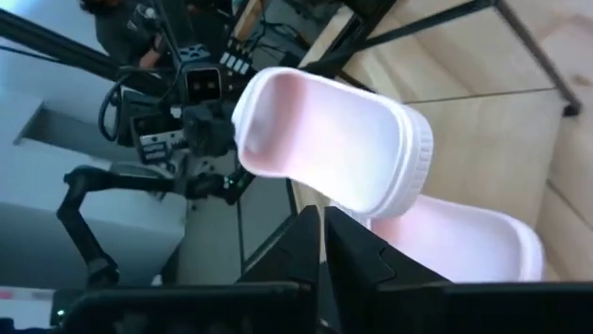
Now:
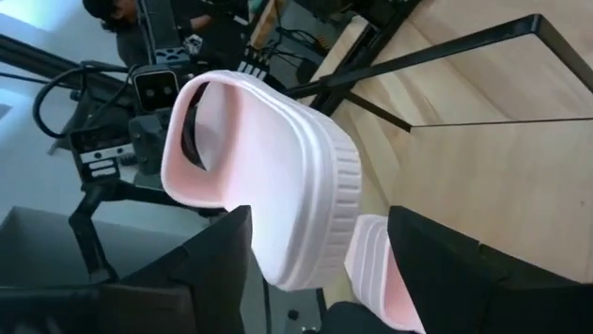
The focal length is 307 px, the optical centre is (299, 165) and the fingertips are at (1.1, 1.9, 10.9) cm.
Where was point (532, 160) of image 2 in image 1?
[493, 128]
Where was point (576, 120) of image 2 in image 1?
[528, 92]
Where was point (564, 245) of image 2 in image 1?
[516, 193]
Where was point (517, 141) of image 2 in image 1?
[481, 111]
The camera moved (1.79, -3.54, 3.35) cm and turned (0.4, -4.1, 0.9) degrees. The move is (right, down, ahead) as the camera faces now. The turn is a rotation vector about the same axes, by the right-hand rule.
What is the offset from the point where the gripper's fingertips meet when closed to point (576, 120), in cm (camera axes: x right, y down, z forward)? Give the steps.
Same point in image 1: (528, 92)
Lens distortion: small
Corrected for the turn = (528, 92) rotated by (-0.4, 4.1, -0.9) degrees = (562, 86)
Parallax in y = 86 - 120 = -34 px
Pixels from centre = 86 - 165 = -79 px
Depth = (focal length × move down - pixels from centre × move ahead) / parallax = (307 × (-3.54) - (-79) × 3.35) / (-34) = (-1086.78 - (-264.65)) / (-34) = -822.13 / (-34) = 24.2 cm
Right of the camera ≈ 22.1 cm
Down from the camera ≈ -3.5 cm
Offset = (right, down, depth) - fingertips = (22.1, -3.5, 24.2) - (1.1, 1.9, 10.9) = (21.0, -5.4, 13.3) cm
If I closed now, would that point be between the fingertips? no
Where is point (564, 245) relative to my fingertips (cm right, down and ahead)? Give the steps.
Same point in image 1: (516, 193)
Lens distortion: small
Corrected for the turn = (516, 193) rotated by (-0.4, 4.1, -0.9) degrees = (551, 193)
Parallax in y = 193 - 245 = -52 px
Pixels from centre = 193 - 165 = 28 px
Depth = (focal length × move down - pixels from centre × move ahead) / parallax = (307 × (-3.54) - 28 × 3.35) / (-52) = (-1086.78 - 93.8) / (-52) = -1180.58 / (-52) = 22.7 cm
Right of the camera ≈ 19.8 cm
Down from the camera ≈ 6.0 cm
Offset = (right, down, depth) - fingertips = (19.8, 6.0, 22.7) - (1.1, 1.9, 10.9) = (18.7, 4.1, 11.8) cm
If I closed now, would that point be between the fingertips? no
